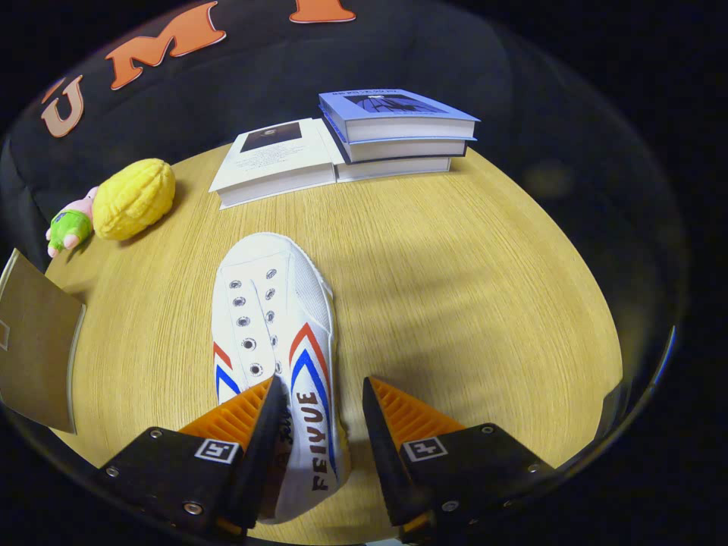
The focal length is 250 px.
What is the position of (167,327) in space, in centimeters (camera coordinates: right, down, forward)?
(-18.1, 5.9, 17.4)

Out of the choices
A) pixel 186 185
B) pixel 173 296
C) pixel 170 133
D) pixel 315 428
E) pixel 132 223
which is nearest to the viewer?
pixel 315 428

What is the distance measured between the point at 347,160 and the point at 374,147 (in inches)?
1.47

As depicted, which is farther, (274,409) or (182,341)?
(182,341)

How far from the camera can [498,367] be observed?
157 mm

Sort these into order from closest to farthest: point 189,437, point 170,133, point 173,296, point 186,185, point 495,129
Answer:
point 189,437 → point 173,296 → point 186,185 → point 170,133 → point 495,129

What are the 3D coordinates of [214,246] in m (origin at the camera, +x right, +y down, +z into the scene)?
(-0.164, -0.036, 0.240)

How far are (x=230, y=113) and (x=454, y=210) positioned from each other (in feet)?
1.91

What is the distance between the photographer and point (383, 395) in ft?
0.39

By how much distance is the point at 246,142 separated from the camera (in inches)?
13.78

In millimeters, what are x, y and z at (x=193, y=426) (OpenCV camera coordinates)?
(-68, 75, 66)

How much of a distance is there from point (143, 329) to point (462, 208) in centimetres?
37.4

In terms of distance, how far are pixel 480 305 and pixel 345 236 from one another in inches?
5.65

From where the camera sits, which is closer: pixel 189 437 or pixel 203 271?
pixel 189 437

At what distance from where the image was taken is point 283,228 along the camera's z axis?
0.823 ft

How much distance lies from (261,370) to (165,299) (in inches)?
6.47

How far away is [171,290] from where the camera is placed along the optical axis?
202mm

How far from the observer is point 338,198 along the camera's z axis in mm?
276

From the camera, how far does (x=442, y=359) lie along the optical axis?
0.536 ft

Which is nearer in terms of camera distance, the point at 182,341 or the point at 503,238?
the point at 182,341

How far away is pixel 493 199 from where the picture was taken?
27.2 centimetres

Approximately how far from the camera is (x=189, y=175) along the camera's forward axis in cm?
37.8

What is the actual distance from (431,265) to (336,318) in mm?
98
